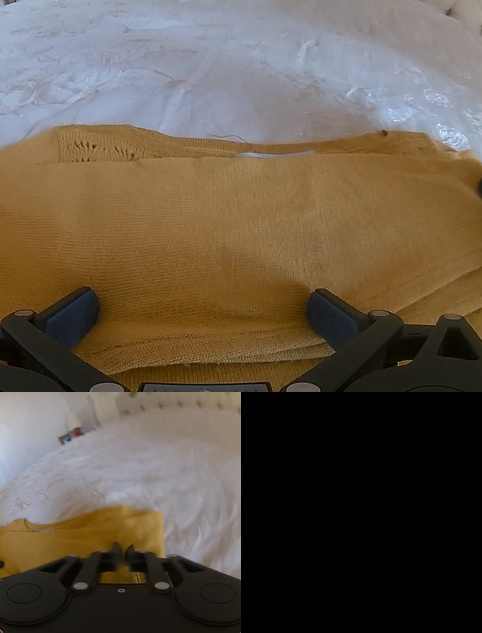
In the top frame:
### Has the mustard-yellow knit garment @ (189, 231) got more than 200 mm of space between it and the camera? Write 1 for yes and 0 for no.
0

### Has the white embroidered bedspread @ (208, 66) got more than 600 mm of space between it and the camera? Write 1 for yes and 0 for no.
0

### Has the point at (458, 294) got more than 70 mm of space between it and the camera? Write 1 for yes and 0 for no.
1

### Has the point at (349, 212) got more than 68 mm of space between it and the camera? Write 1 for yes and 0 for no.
1

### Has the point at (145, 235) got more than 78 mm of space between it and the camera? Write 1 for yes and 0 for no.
1

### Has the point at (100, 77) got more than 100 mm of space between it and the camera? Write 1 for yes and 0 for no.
1

